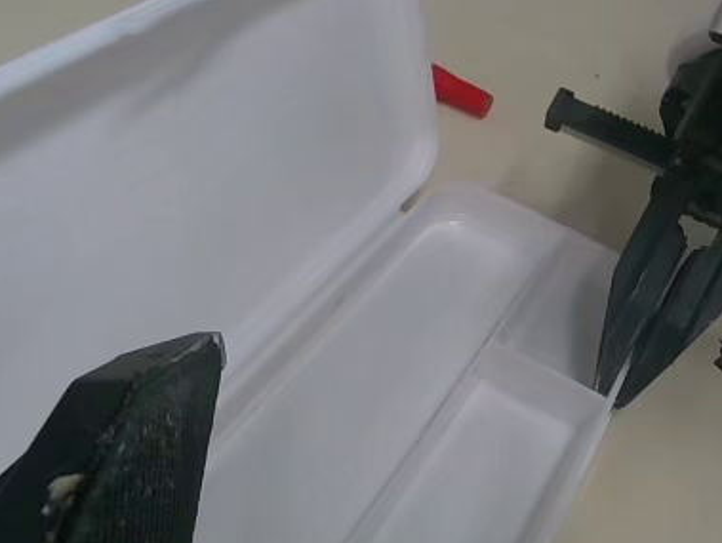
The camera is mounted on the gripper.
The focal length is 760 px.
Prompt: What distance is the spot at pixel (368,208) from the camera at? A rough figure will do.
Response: approx. 267 millimeters

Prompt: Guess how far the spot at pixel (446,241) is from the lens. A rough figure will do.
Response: approx. 284 millimeters

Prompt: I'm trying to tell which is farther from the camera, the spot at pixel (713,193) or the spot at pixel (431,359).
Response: the spot at pixel (431,359)

